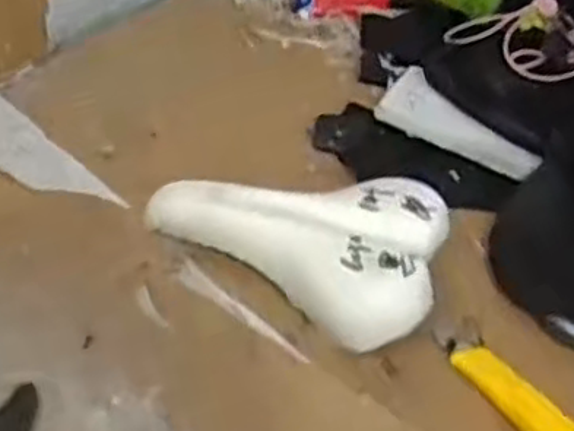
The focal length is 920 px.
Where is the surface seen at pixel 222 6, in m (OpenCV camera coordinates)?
(-0.074, -0.240, 1.040)

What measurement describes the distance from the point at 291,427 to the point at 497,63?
49.4cm

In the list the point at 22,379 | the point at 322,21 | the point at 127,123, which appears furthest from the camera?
the point at 322,21

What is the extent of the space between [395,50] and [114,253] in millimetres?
428

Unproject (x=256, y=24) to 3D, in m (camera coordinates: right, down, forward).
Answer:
(-0.035, -0.218, 1.031)

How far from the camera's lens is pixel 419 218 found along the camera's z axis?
2.498 feet

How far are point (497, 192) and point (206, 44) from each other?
0.330 metres

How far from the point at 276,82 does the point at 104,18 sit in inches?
8.94

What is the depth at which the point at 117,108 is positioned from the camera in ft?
2.989

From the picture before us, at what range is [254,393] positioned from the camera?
2.329ft

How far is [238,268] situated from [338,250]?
0.105 m

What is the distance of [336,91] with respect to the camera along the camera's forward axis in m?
0.987

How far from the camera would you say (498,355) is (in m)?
0.757

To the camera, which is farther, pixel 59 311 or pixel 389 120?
pixel 389 120

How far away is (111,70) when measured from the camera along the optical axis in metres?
0.914

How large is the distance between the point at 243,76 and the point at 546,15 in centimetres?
32.9

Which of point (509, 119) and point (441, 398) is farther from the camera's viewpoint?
point (509, 119)

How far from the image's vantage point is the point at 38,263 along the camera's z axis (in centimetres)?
77.8

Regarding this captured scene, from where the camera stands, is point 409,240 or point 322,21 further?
point 322,21

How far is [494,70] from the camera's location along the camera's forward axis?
0.988 meters

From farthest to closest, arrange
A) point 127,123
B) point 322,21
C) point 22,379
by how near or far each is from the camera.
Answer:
1. point 322,21
2. point 127,123
3. point 22,379

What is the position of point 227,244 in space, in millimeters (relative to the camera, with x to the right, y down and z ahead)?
(-51, 24, 777)

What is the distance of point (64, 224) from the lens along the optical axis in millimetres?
797
